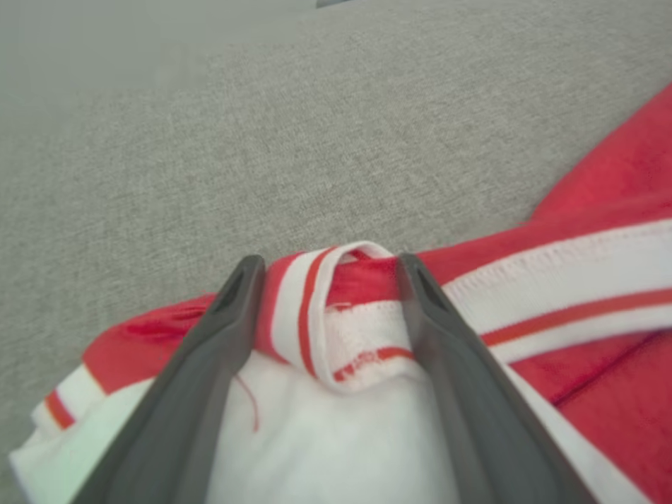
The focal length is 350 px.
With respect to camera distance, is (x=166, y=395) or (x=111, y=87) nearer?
(x=166, y=395)

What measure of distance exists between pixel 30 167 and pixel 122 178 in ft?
0.155

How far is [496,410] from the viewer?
0.203 feet

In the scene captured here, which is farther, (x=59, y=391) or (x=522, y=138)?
(x=522, y=138)

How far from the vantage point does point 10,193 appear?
0.132 meters

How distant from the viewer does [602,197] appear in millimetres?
103

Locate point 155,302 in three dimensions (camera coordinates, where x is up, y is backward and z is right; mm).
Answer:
(-15, -102, -53)

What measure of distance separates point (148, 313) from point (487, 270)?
3.67 inches

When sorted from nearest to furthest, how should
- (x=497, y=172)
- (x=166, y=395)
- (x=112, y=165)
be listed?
(x=166, y=395), (x=497, y=172), (x=112, y=165)

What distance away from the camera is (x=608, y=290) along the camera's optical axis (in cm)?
8.4

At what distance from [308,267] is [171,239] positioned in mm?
50

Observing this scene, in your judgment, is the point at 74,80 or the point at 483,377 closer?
the point at 483,377

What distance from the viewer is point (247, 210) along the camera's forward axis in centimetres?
11.5

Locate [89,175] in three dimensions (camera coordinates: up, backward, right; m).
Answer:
(0.029, -0.132, -0.095)

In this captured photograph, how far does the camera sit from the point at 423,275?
0.296 feet

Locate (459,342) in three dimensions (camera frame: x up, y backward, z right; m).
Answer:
(-0.019, -0.073, 0.026)

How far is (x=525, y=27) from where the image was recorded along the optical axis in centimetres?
15.4

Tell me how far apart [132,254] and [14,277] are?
0.041m

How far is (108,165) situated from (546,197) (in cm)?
15.7

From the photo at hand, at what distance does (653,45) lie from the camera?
14.0 cm

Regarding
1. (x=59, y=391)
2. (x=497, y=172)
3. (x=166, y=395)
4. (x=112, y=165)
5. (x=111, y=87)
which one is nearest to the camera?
(x=166, y=395)

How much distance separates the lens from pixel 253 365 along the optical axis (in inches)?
3.40
